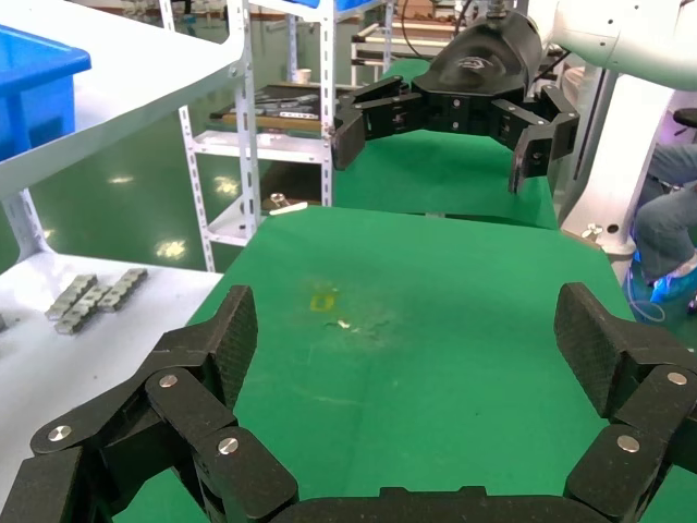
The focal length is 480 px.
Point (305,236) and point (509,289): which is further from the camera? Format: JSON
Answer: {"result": "point (305,236)"}
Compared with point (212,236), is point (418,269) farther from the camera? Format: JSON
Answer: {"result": false}
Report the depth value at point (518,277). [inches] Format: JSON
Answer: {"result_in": 28.3}
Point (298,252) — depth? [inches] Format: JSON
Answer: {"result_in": 29.9}
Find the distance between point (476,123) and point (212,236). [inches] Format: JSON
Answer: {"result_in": 54.2}
